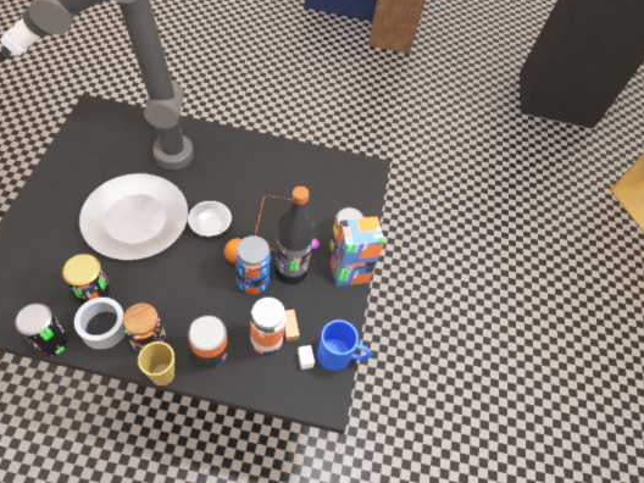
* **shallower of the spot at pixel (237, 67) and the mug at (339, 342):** the mug at (339, 342)
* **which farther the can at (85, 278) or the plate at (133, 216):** the plate
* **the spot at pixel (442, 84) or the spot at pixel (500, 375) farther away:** the spot at pixel (442, 84)
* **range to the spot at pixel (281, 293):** 4.1 ft
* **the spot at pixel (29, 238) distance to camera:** 4.1 ft
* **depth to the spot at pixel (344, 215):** 4.0 ft
